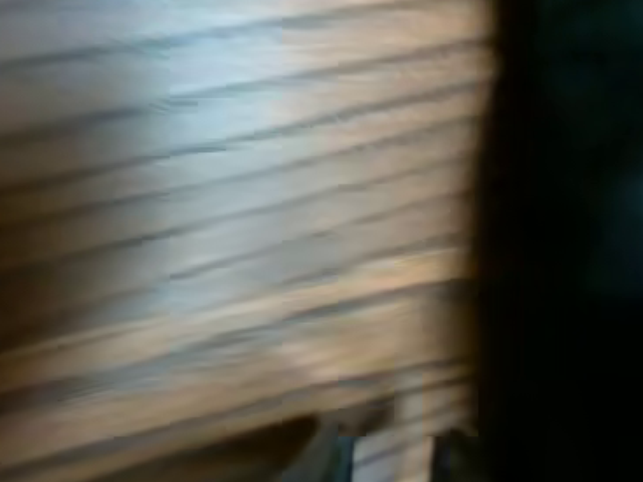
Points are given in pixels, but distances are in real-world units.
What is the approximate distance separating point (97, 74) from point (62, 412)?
46 millimetres

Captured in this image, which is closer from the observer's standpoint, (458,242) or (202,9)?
(202,9)

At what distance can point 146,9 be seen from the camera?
0.080 m

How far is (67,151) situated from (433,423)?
0.078 meters

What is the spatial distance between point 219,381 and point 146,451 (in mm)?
14

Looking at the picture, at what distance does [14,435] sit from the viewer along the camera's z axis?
0.265 feet

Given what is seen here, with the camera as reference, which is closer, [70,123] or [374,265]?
[70,123]

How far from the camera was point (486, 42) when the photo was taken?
102mm

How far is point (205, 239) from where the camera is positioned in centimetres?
8.7

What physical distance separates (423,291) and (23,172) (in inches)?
2.54

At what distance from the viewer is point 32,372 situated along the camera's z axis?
81mm

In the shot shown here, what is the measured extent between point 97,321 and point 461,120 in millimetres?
68

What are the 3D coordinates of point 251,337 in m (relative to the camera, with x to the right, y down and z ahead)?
(-0.011, 0.015, 0.092)

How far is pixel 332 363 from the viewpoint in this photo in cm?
9.8

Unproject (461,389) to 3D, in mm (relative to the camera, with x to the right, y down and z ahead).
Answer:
(28, 29, 110)

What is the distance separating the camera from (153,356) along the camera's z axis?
0.284ft

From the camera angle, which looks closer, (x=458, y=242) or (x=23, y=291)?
(x=23, y=291)

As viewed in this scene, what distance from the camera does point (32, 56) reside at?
7.6 centimetres

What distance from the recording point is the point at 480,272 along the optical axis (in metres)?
0.108

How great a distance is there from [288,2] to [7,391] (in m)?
0.067

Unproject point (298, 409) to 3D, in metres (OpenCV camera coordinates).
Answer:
(-0.004, 0.028, 0.096)
